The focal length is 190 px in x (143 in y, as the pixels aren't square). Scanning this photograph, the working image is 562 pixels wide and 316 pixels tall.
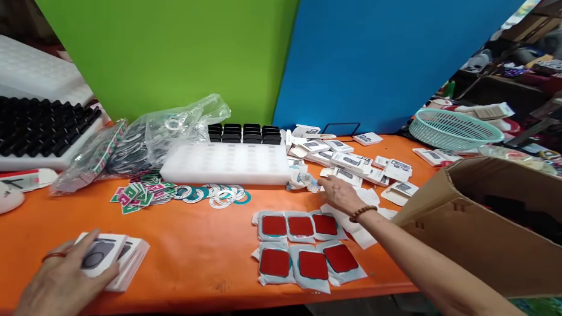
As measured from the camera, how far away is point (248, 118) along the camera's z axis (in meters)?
0.66

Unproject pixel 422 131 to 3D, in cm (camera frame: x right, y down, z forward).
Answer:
(62.6, -16.0, 95.2)

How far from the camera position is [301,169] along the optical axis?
0.58 m

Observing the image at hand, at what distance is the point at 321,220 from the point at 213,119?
16.86 inches

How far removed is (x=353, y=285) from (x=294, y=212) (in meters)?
0.20

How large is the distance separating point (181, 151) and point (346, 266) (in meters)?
0.53

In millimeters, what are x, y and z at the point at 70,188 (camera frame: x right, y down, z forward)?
(-525, 101, 409)

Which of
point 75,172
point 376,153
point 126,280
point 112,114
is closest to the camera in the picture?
point 126,280

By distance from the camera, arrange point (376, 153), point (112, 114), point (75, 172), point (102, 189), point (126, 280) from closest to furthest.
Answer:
point (126, 280), point (75, 172), point (102, 189), point (112, 114), point (376, 153)

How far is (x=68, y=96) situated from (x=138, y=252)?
862 millimetres

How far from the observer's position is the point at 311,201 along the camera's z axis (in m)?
0.54

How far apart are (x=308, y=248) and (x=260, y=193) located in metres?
0.20

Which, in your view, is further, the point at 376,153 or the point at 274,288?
the point at 376,153

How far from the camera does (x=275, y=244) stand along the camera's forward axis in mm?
405

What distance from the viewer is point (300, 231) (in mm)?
439

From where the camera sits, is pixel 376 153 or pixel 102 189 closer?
pixel 102 189

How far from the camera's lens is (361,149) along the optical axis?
0.82 metres

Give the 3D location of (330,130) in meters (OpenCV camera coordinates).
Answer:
(0.193, -0.148, 0.804)

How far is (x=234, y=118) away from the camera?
0.65m

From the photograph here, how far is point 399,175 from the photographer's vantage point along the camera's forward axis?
2.128 ft

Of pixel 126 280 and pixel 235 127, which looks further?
pixel 235 127

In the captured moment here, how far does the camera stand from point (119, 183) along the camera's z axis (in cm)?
47.0

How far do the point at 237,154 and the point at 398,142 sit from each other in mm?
724
